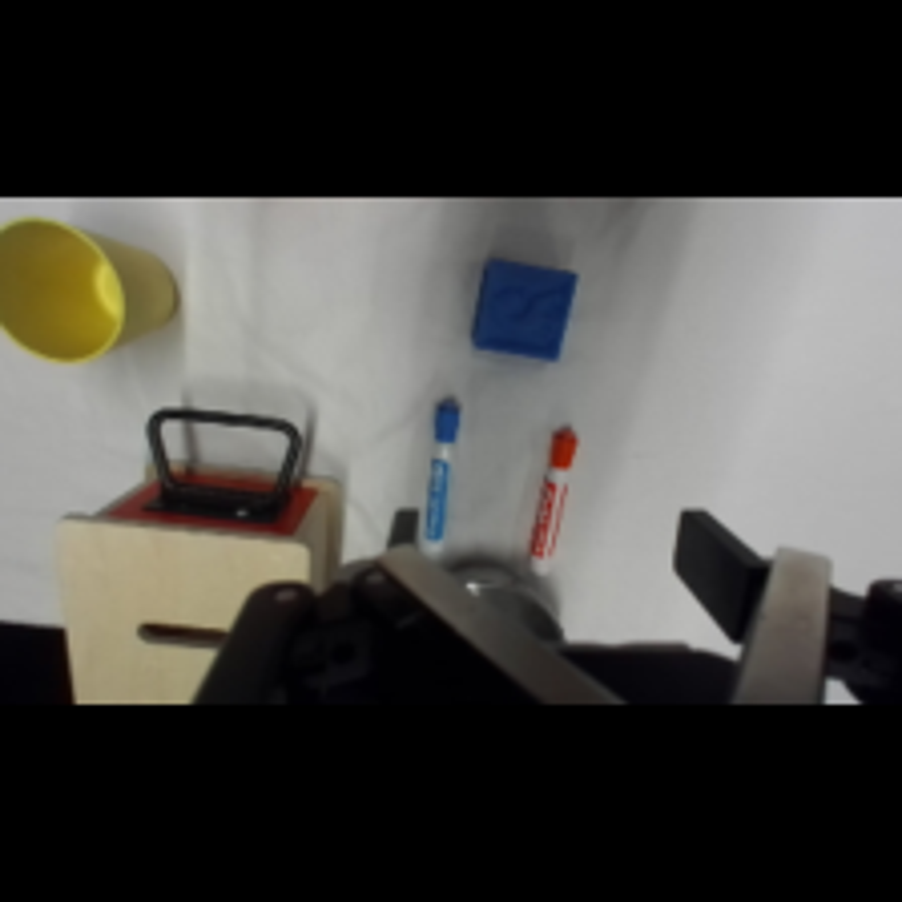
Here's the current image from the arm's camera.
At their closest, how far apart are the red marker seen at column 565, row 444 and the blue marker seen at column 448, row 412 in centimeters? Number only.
7.0
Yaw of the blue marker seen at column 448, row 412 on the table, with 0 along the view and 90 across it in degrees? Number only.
7
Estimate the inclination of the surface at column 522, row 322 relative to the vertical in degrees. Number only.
81
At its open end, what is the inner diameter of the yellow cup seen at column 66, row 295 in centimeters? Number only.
7.3
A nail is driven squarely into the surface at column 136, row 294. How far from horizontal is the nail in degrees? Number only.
8
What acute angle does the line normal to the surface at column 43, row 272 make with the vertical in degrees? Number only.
84
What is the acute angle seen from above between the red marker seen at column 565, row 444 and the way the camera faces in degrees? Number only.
9
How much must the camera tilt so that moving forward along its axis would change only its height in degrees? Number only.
17
